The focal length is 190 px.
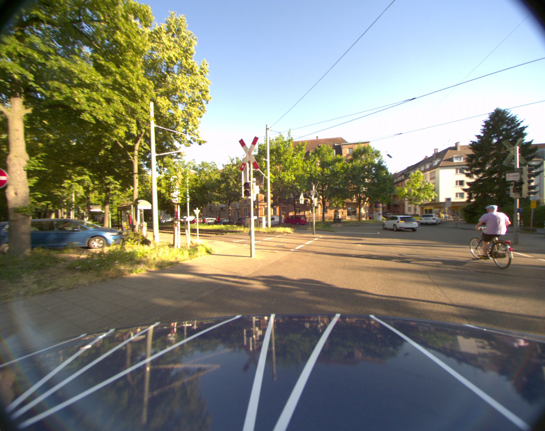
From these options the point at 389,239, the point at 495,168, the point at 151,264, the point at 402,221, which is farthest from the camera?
the point at 495,168

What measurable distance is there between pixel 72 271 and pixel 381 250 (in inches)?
431

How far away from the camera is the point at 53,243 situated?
347 inches

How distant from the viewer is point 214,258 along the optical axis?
310 inches

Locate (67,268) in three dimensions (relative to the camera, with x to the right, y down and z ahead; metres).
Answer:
(-6.62, 1.70, 6.22)

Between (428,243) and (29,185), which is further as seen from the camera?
(428,243)

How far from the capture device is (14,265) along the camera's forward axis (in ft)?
17.9

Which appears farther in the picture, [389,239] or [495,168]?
[495,168]

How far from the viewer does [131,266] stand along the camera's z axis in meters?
6.34

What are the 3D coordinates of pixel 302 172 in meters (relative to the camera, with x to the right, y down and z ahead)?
(3.79, -5.48, 24.61)

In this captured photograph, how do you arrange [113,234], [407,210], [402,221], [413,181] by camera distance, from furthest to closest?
[407,210] > [413,181] > [402,221] > [113,234]

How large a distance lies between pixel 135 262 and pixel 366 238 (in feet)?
41.5

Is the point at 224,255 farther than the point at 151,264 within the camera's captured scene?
Yes

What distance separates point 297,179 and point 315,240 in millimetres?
12540

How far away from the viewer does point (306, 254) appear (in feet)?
26.4

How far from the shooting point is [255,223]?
67.3 feet

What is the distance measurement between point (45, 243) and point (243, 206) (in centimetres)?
4970

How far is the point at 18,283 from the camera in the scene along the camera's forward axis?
4.92m

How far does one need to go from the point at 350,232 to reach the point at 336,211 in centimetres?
3344

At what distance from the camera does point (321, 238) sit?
13.1 meters

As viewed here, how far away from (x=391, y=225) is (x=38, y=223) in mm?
24357

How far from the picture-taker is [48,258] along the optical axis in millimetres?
7291

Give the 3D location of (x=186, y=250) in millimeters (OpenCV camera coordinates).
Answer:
(-3800, 1547, 8470)
